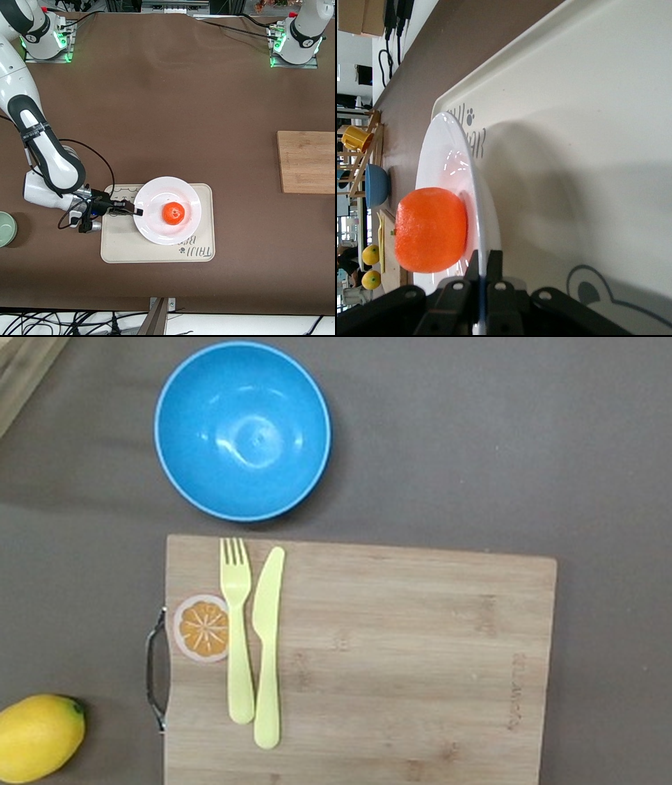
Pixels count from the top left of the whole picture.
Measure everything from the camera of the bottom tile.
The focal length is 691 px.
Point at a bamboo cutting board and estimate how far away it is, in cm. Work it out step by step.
Pixel: (391, 700)
Edge pixels: (171, 669), (547, 691)
Apparent size = sqrt((547 - 171)^2 + (691 - 669)^2) = 377 px
Real size: about 32.3 cm
Distance = focal length * real size / apparent size = 691 * 32.3 / 377 = 59.2 cm
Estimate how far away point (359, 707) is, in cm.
59.7
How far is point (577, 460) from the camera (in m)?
0.59
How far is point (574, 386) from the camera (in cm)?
58.0
